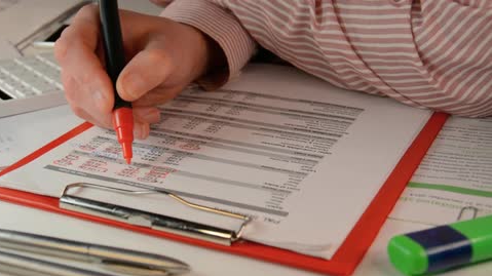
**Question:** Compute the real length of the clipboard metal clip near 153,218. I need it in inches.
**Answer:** 4.3 inches.

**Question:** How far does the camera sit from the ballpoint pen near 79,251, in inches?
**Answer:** 23.6 inches.

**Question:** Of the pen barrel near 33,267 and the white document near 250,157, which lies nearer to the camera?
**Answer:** The pen barrel.

